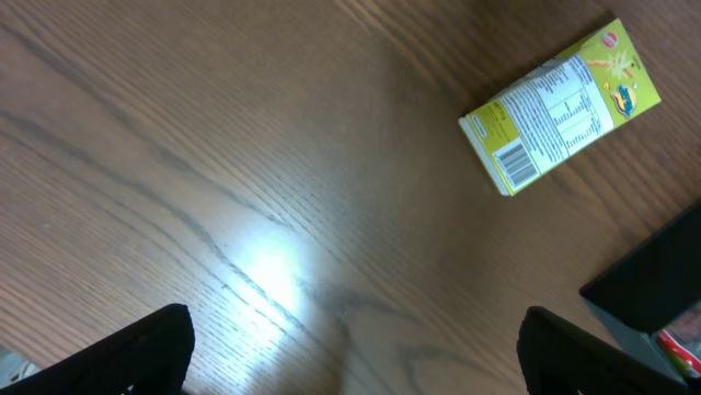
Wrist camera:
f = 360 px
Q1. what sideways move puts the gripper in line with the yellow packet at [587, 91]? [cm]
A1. 19.1 cm to the right

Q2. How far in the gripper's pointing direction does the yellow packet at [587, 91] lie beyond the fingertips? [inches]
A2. around 8.9 in

